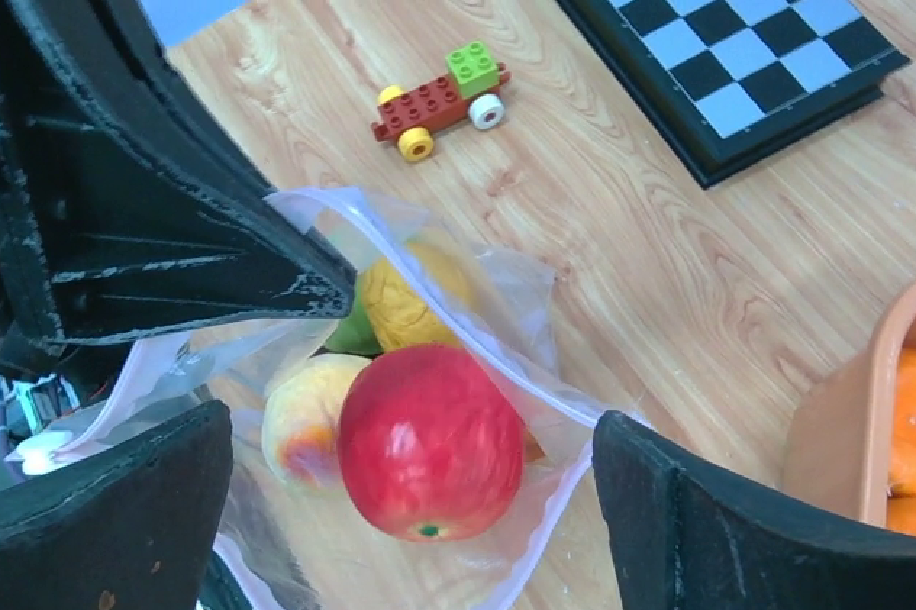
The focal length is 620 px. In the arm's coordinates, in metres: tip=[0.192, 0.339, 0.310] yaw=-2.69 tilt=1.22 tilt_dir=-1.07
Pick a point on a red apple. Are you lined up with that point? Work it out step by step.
Red apple: pixel (431, 438)
Going straight down, the gripper lands at: (450, 467)
Gap right in the image ≈ -0.006 m
Gap up in the image ≈ 0.010 m
Image right, in the arm's axes = (cos(yaw), sin(yaw)) = (cos(-2.69), sin(-2.69)) = (-0.900, -0.436)
Image up, in the arm's axes = (-sin(yaw), cos(yaw)) = (0.436, -0.900)
Move = gap right × image right + gap up × image up = -0.006 × (-0.900, -0.436) + 0.010 × (0.436, -0.900) = (0.010, -0.006) m
Goal = tip + move = (0.192, 0.339) + (0.010, -0.006) = (0.202, 0.333) m
Length of the move = √(0.010² + (-0.006)²) = 0.012 m
Lined up (within 0.02 m)? 0.012 < 0.02, so yes
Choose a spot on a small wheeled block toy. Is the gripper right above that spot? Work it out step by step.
Small wheeled block toy: pixel (418, 112)
Going straight down, the gripper lands at: (450, 467)
Gap right in the image ≈ -0.044 m
Gap up in the image ≈ 0.307 m
Image right, in the arm's axes = (cos(yaw), sin(yaw)) = (cos(-2.69), sin(-2.69)) = (-0.900, -0.436)
Image up, in the arm's axes = (-sin(yaw), cos(yaw)) = (0.436, -0.900)
Move = gap right × image right + gap up × image up = -0.044 × (-0.900, -0.436) + 0.307 × (0.436, -0.900) = (0.173, -0.257) m
Goal = tip + move = (0.192, 0.339) + (0.173, -0.257) = (0.365, 0.082) m
Length of the move = √(0.173² + (-0.257)²) = 0.310 m
Lined up (within 0.02 m)? 0.310 ≥ 0.02, so no
